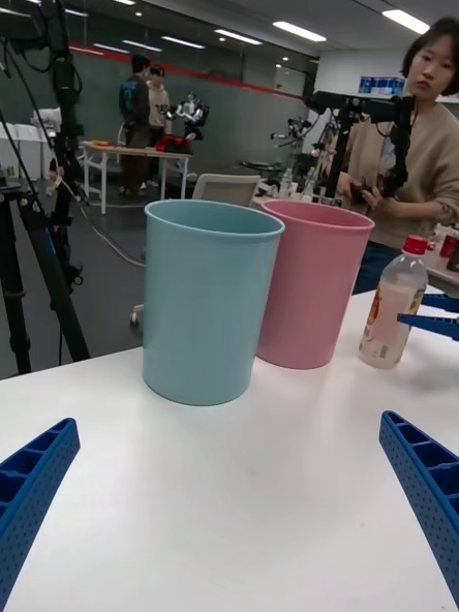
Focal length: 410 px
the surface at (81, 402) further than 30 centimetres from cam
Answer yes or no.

yes

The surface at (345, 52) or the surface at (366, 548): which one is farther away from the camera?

the surface at (345, 52)

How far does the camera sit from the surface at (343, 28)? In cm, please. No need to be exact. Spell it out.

four hundred ninety-two centimetres

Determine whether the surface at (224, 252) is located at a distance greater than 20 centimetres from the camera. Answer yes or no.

yes

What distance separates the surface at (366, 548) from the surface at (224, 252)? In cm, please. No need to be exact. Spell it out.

twenty-eight centimetres

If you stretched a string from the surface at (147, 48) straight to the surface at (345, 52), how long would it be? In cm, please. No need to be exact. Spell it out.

two hundred sixty-two centimetres

